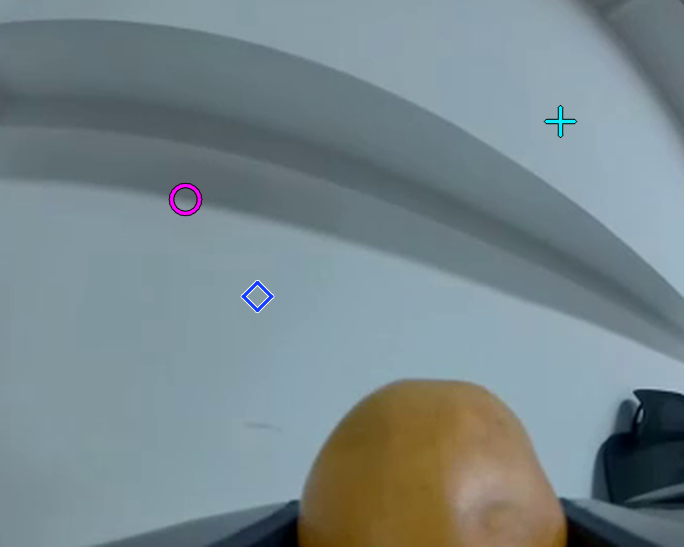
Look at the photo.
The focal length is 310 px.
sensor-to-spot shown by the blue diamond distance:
17.4 inches
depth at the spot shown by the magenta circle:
17.8 inches
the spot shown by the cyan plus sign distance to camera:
20.7 inches
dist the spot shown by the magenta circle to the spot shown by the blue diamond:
6.8 inches
